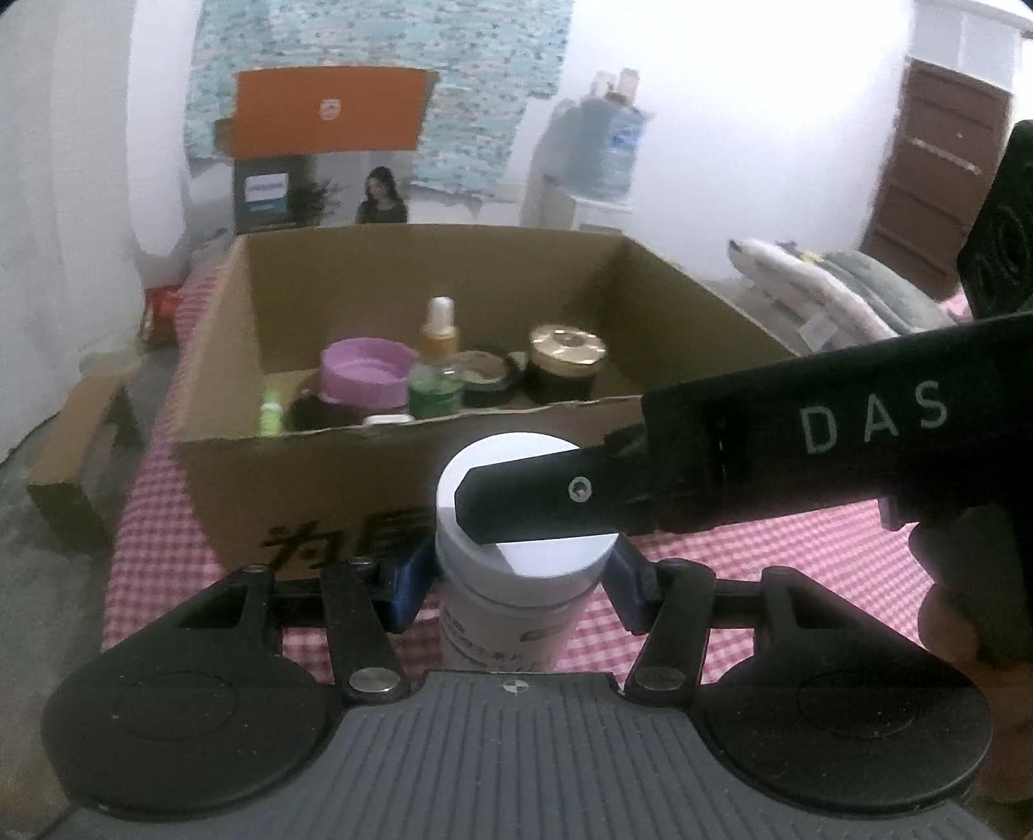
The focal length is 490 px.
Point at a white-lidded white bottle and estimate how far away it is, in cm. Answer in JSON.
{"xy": [517, 576], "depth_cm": 10.0}
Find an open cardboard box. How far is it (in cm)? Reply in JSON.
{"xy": [310, 492], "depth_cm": 14.5}
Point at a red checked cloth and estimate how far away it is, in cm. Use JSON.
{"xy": [162, 530], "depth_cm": 20.2}
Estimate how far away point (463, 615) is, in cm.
11.6
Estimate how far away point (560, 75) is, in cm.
142.9
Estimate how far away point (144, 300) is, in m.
1.004
